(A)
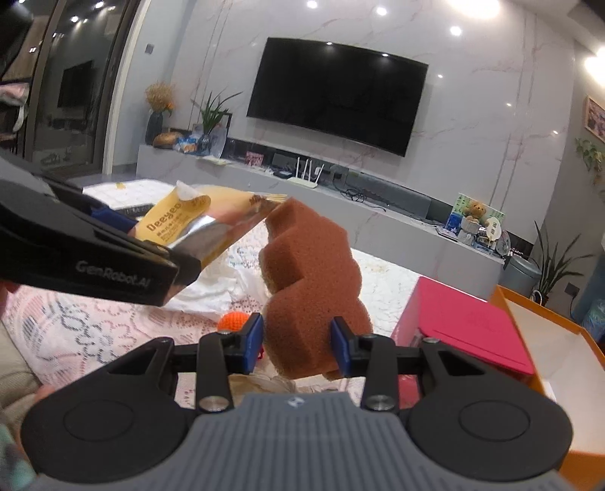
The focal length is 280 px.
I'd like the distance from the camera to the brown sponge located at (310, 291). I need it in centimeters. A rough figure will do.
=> ~13 cm
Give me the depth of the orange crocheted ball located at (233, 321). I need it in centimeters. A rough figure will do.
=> ~25 cm
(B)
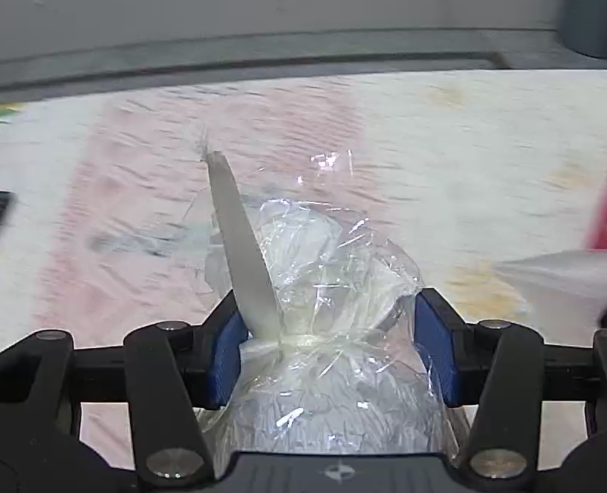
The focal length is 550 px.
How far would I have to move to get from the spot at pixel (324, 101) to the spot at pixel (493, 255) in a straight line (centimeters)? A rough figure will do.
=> ~28 cm
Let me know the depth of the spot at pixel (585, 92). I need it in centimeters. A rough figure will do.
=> ~61 cm
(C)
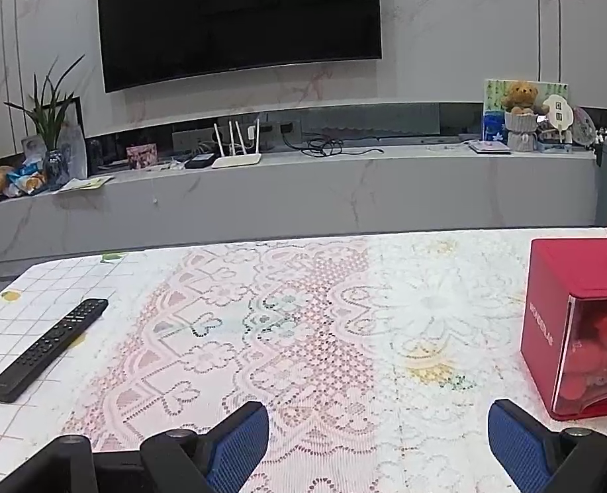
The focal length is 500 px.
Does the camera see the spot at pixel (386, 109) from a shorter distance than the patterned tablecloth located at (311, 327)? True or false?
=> False
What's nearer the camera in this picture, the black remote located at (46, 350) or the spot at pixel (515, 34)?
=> The black remote located at (46, 350)
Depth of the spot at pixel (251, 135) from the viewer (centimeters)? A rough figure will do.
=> ~201 cm
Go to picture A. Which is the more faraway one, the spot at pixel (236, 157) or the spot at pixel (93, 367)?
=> The spot at pixel (236, 157)
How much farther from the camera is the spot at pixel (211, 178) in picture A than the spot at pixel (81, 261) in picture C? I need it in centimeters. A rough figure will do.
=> 120 cm
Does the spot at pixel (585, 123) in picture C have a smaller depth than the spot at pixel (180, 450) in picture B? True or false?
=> False
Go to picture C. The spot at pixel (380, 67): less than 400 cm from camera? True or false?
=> True
